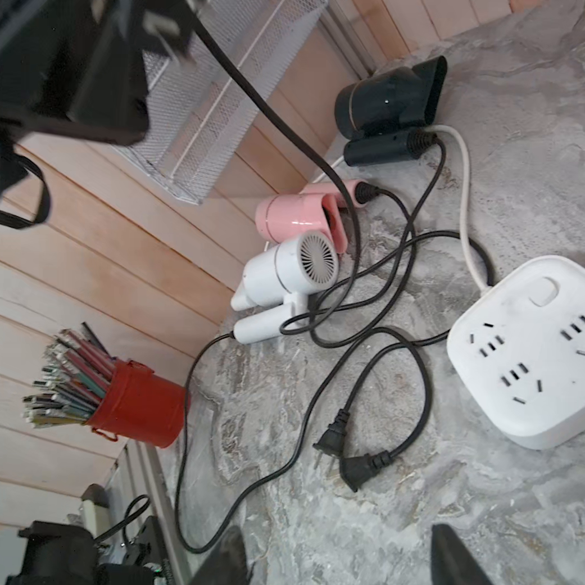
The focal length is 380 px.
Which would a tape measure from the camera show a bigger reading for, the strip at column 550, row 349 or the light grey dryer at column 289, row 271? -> The light grey dryer
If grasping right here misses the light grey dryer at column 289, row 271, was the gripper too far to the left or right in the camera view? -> Right
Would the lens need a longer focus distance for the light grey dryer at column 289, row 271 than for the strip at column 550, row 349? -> Yes
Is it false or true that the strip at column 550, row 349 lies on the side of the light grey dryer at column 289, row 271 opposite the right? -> False
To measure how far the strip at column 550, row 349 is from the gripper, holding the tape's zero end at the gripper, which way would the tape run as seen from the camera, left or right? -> Right
